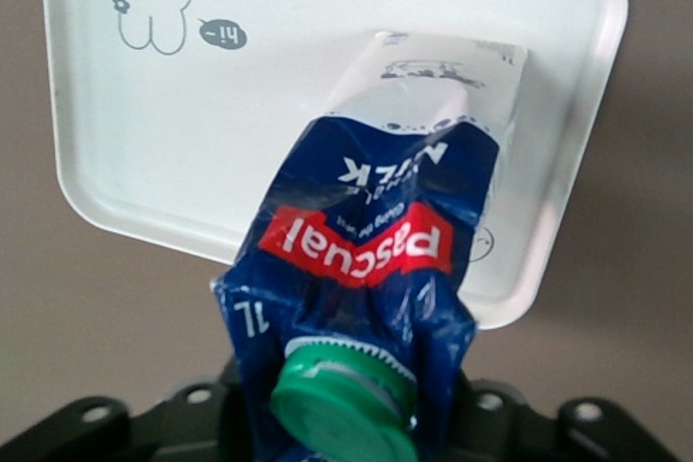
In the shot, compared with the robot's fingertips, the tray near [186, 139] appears higher.
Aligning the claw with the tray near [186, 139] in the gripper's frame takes 0.11 m to the left and 0.05 m up.
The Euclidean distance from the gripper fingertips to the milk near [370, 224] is 0.05 m.
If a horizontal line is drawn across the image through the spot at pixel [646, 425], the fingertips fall above it.
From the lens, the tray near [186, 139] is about 0.34 m away.
